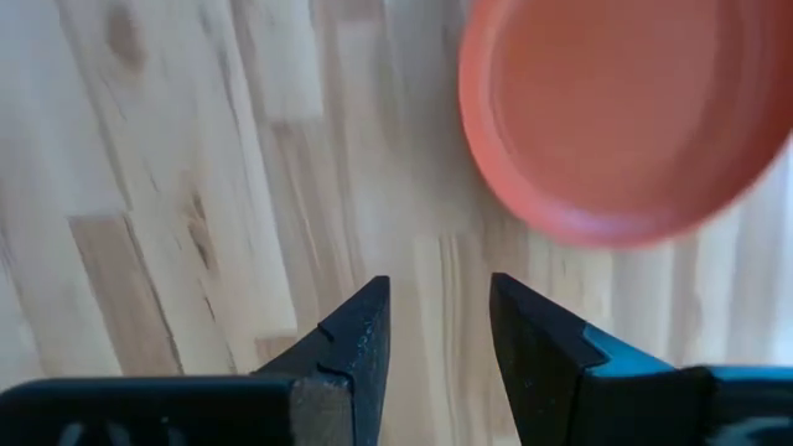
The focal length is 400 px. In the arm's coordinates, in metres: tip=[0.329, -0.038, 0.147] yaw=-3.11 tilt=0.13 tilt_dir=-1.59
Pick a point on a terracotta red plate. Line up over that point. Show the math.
Terracotta red plate: at (626, 93)
Spot straight below the gripper: (418, 196)
Offset right in the image ≈ 0.123 m
Offset up in the image ≈ 0.064 m
Image right, in the arm's axes = (cos(yaw), sin(yaw)) = (cos(-3.11), sin(-3.11)) = (-1.000, -0.032)
Image up, in the arm's axes = (-sin(yaw), cos(yaw)) = (0.032, -1.000)
Move = offset right × image right + offset up × image up = 0.123 × (-1.000, -0.032) + 0.064 × (0.032, -1.000) = (-0.121, -0.068) m
Goal = tip + move = (0.329, -0.038) + (-0.121, -0.068) = (0.208, -0.106) m
Length of the move = √((-0.121)² + (-0.068)²) = 0.139 m
Lined up already (within 0.02 m)? 0.139 ≥ 0.02, so no
